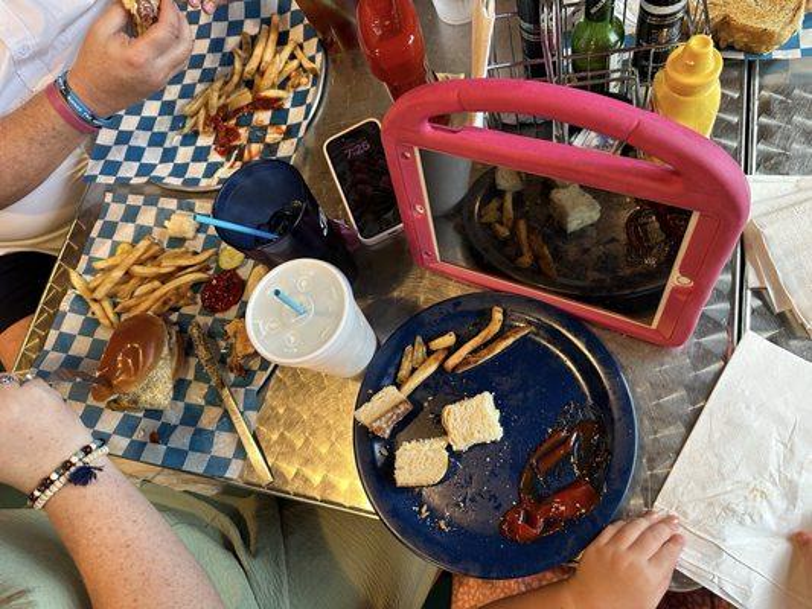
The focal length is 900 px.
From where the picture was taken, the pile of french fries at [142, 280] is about 1047 mm away.
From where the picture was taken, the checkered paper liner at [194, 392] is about 979 mm away.
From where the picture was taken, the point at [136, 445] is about 965 mm away.
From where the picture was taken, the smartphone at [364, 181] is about 979 mm away.
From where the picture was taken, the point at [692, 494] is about 846 mm away.
